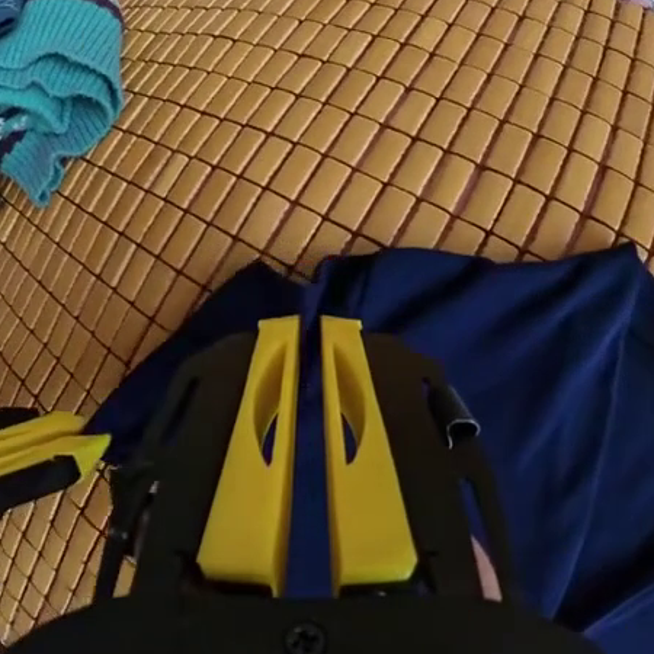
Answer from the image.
farther one between point (579, 102) and point (210, 23) = Point (210, 23).
sensor-to-point (151, 146) distance = 12 in.
camera proximity point (541, 574) vs point (446, 525) = Point (446, 525).
dist point (151, 146) to point (541, 574) = 16 in.
point (173, 5) observed depth = 13 in.
